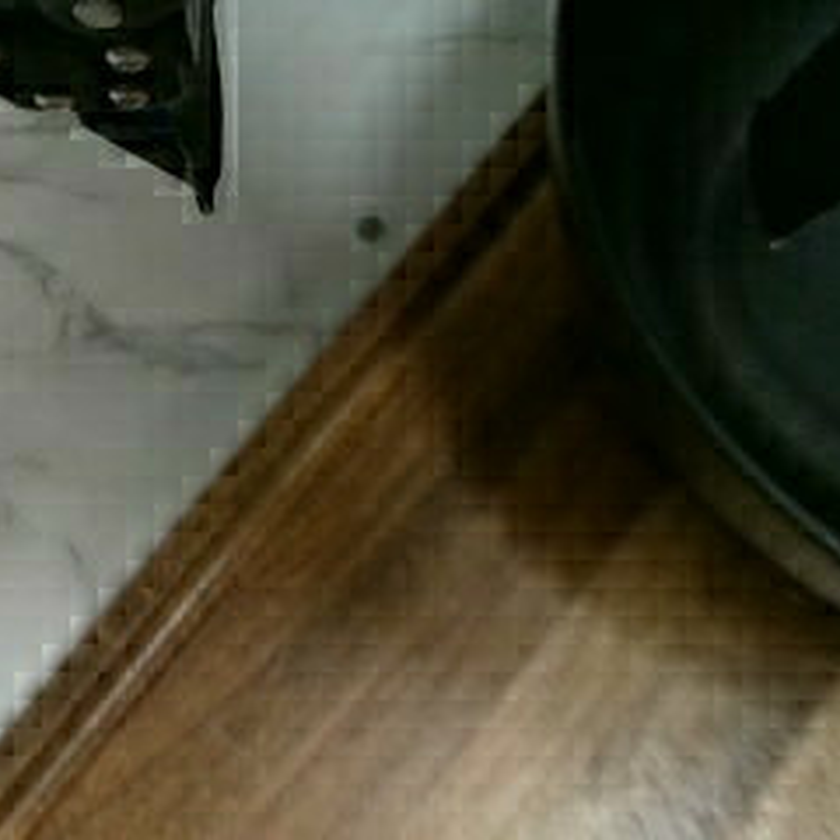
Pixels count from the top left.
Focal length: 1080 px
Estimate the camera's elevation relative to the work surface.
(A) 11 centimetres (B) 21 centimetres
B
